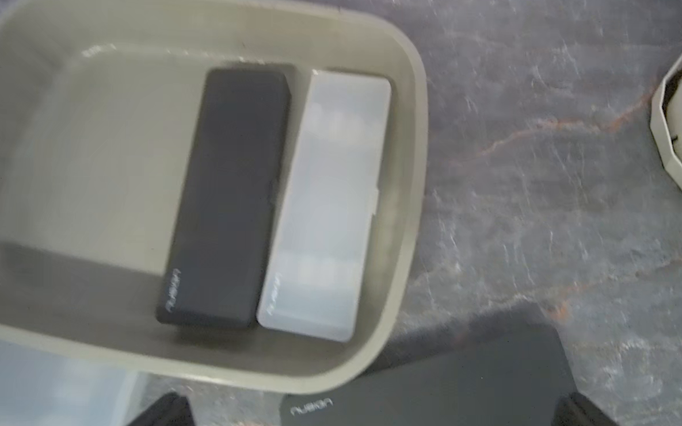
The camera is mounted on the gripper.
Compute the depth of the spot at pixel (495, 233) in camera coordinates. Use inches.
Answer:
The spot at pixel (495, 233) sits about 11.9 inches away.
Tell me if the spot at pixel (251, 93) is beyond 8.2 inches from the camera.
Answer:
yes
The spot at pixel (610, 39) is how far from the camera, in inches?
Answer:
About 13.3 inches from the camera.
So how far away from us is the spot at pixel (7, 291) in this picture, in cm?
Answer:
It's roughly 30.9 centimetres from the lens.
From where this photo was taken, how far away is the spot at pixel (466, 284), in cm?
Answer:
Estimated at 29.5 centimetres.
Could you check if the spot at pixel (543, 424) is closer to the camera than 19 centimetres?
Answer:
no
